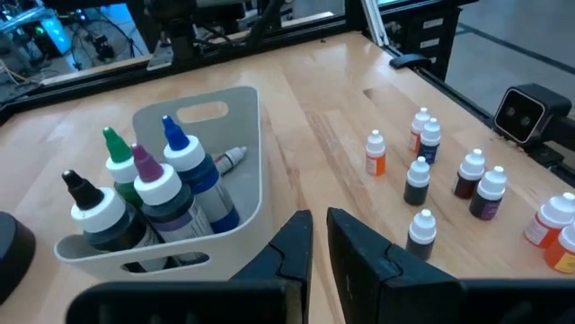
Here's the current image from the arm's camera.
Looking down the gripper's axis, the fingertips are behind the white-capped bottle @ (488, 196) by 10.6cm.
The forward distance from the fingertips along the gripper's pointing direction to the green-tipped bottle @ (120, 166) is 9.3cm.
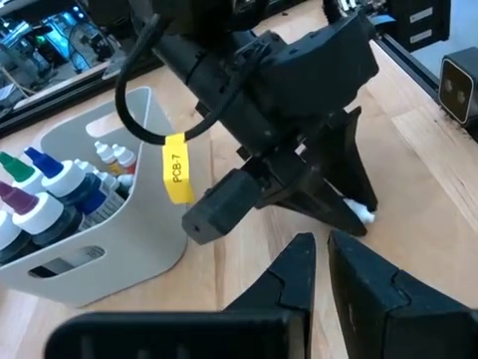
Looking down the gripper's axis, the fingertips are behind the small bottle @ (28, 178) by 14.6cm.
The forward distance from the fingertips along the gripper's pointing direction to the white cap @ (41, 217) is 10.2cm.
